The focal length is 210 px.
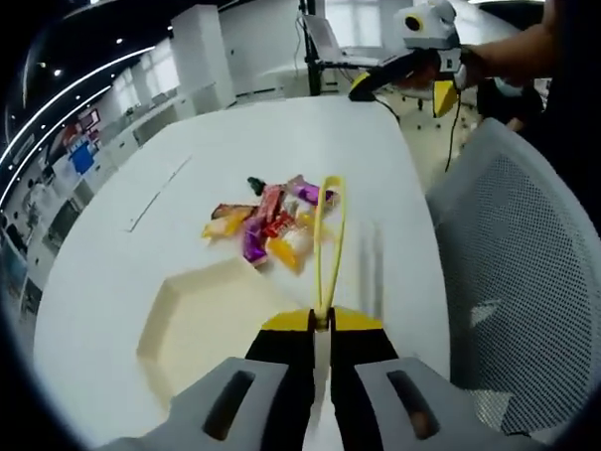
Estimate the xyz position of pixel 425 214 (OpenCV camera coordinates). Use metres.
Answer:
(0.186, -0.016, 0.274)

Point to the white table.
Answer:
(133, 251)

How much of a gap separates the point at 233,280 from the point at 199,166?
37.4 cm

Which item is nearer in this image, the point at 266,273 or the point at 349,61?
the point at 266,273

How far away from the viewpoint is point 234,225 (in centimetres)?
28.5

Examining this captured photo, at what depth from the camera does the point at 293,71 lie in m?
1.687

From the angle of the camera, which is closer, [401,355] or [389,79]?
[401,355]

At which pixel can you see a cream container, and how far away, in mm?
[188,316], 220 mm

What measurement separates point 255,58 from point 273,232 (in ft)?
16.237

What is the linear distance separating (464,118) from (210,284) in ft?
11.763

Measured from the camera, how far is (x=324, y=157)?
0.409 m

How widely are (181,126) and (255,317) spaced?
3.393 feet

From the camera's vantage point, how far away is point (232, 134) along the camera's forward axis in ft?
1.934

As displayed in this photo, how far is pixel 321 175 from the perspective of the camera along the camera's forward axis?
1.214 feet

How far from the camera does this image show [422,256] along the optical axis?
0.231 m

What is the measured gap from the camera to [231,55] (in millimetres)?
3427

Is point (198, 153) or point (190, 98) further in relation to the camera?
point (190, 98)

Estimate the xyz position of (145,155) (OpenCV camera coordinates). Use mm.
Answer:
(-697, -300, 706)

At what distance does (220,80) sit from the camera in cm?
325.0
